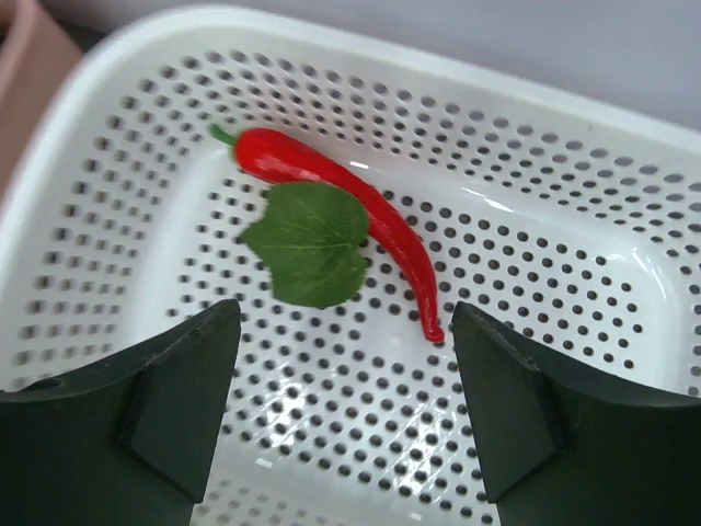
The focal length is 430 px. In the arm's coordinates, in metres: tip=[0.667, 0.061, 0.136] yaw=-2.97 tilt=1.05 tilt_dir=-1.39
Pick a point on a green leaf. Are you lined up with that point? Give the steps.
Green leaf: pixel (312, 227)
Spot straight below the gripper: (349, 324)
Error right in the image ≈ -0.021 m
Error up in the image ≈ 0.051 m
Image right, in the arm's axes = (cos(yaw), sin(yaw)) = (cos(-2.97), sin(-2.97)) = (-0.985, -0.171)
Image up, in the arm's axes = (-sin(yaw), cos(yaw)) = (0.171, -0.985)
Move = error right × image right + error up × image up = -0.021 × (-0.985, -0.171) + 0.051 × (0.171, -0.985) = (0.029, -0.047) m
Target = tip + move = (0.667, 0.061) + (0.029, -0.047) = (0.696, 0.014) m
Length of the move = √(0.029² + (-0.047)²) = 0.055 m
Lined up (within 0.02 m)? 0.055 ≥ 0.02, so no
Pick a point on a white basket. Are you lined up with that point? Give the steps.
White basket: pixel (553, 203)
Spot straight below the gripper: (349, 324)
Error right in the image ≈ 0.114 m
Error up in the image ≈ 0.068 m
Image right, in the arm's axes = (cos(yaw), sin(yaw)) = (cos(-2.97), sin(-2.97)) = (-0.985, -0.171)
Image up, in the arm's axes = (-sin(yaw), cos(yaw)) = (0.171, -0.985)
Move = error right × image right + error up × image up = 0.114 × (-0.985, -0.171) + 0.068 × (0.171, -0.985) = (-0.101, -0.086) m
Target = tip + move = (0.667, 0.061) + (-0.101, -0.086) = (0.566, -0.025) m
Length of the move = √((-0.101)² + (-0.086)²) = 0.133 m
Lined up (within 0.02 m)? 0.133 ≥ 0.02, so no
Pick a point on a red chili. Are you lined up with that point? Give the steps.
Red chili: pixel (271, 156)
Spot straight below the gripper: (349, 324)
Error right in the image ≈ -0.043 m
Error up in the image ≈ 0.089 m
Image right, in the arm's axes = (cos(yaw), sin(yaw)) = (cos(-2.97), sin(-2.97)) = (-0.985, -0.171)
Image up, in the arm's axes = (-sin(yaw), cos(yaw)) = (0.171, -0.985)
Move = error right × image right + error up × image up = -0.043 × (-0.985, -0.171) + 0.089 × (0.171, -0.985) = (0.058, -0.080) m
Target = tip + move = (0.667, 0.061) + (0.058, -0.080) = (0.725, -0.019) m
Length of the move = √(0.058² + (-0.080)²) = 0.099 m
Lined up (within 0.02 m)? 0.099 ≥ 0.02, so no
